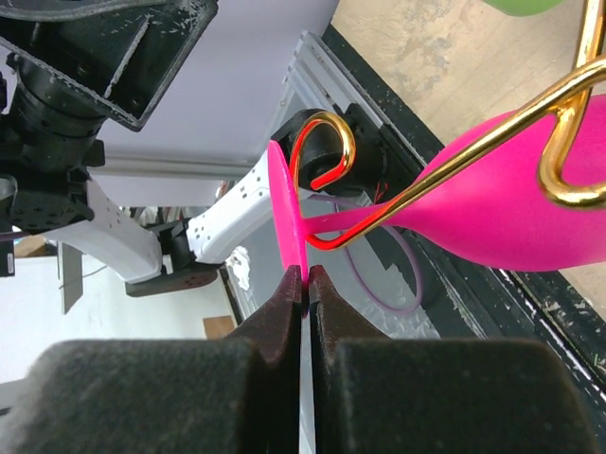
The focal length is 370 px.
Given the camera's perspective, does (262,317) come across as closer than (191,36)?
Yes

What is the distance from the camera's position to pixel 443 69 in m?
0.42

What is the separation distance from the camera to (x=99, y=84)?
20.2cm

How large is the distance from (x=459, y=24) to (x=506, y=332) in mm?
328

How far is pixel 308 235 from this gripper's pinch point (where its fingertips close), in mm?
15

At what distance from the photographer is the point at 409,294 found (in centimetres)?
46.5

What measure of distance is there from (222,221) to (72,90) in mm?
285

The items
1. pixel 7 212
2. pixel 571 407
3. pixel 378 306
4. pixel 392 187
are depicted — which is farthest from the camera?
pixel 378 306

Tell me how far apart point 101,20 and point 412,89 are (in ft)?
1.19

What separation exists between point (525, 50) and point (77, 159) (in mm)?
410

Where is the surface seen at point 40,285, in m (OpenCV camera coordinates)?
(-1.870, 0.369, 2.550)

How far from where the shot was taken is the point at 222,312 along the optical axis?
3065mm

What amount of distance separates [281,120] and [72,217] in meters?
0.46

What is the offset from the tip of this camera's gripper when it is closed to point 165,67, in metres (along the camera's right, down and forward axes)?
(-0.077, -0.105, 0.051)

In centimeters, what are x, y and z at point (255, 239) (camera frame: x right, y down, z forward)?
(-12.0, 1.7, 82.8)

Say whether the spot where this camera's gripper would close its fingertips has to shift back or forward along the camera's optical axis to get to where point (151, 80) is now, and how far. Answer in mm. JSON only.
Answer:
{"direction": "forward", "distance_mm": 55}

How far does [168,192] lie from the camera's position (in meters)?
0.83

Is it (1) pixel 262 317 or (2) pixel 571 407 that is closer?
(2) pixel 571 407

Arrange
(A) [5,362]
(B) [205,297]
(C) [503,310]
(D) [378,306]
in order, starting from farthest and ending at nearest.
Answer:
(B) [205,297]
(A) [5,362]
(D) [378,306]
(C) [503,310]

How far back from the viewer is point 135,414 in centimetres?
3.1

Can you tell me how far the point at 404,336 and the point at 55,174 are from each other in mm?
417

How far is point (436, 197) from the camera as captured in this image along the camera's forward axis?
0.513 ft

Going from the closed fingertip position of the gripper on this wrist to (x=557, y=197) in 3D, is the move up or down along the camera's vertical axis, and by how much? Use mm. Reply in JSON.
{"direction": "up", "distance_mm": 25}

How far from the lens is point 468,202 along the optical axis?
0.490 ft

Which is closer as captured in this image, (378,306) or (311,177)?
(311,177)

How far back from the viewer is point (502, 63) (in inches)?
14.20

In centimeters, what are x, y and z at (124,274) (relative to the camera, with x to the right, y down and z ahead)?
(-23.8, 5.5, 47.5)
